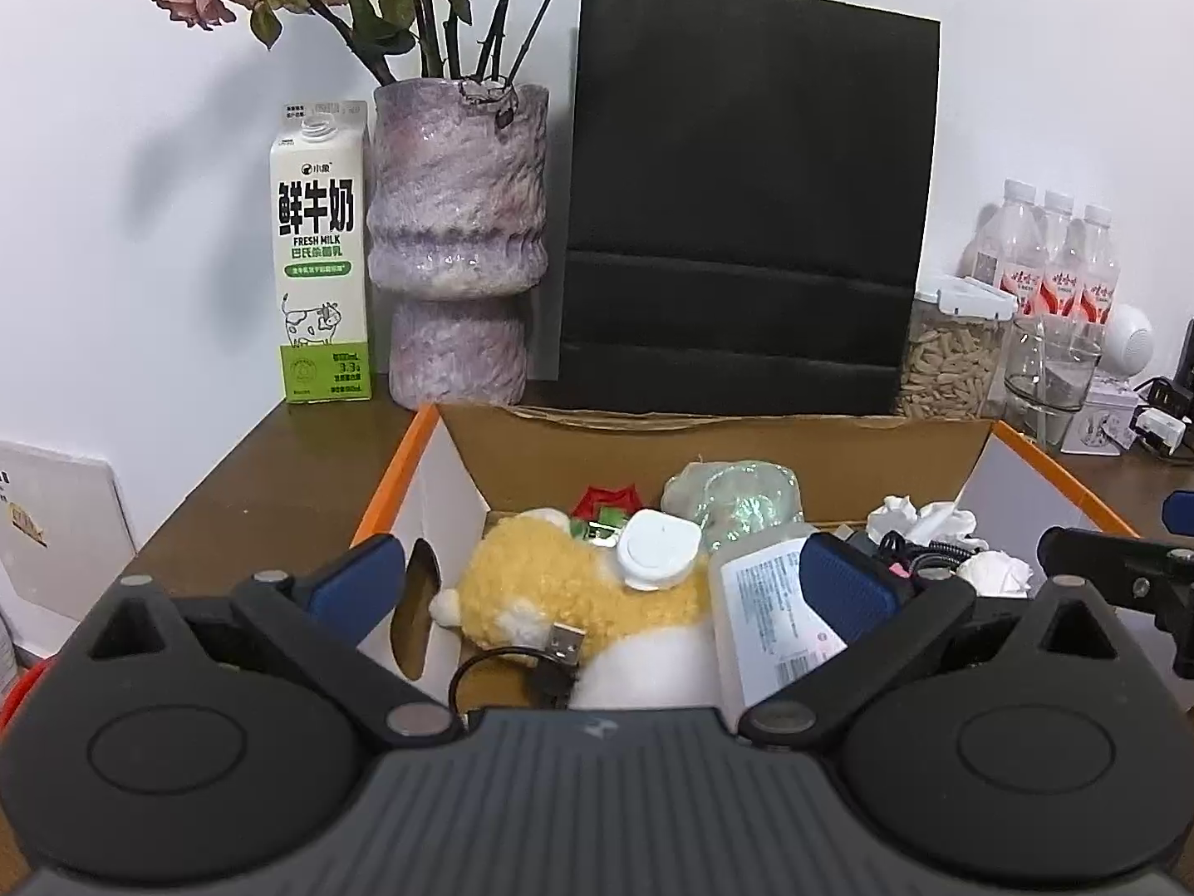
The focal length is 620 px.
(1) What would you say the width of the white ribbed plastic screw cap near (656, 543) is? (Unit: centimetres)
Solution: 2.7
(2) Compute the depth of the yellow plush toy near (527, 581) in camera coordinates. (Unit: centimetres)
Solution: 21.5
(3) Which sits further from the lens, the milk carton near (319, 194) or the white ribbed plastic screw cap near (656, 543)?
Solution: milk carton
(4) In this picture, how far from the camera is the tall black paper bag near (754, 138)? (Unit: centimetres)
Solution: 38.7
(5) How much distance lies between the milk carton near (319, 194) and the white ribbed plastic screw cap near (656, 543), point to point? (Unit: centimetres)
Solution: 35.8
